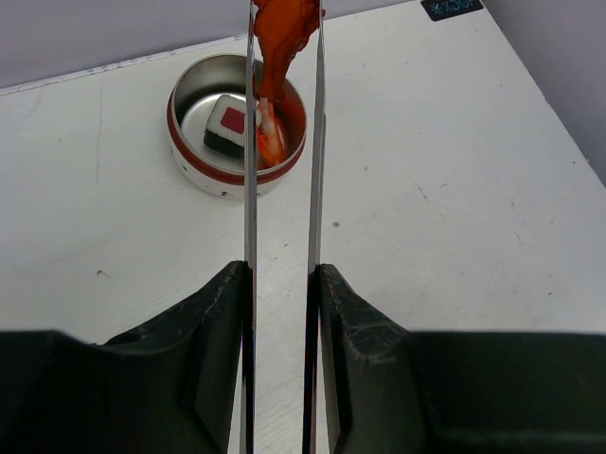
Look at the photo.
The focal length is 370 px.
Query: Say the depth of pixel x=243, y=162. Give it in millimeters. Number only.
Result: 333
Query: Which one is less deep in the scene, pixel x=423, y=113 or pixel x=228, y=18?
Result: pixel x=228, y=18
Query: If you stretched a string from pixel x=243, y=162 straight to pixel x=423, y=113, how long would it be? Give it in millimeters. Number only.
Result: 234
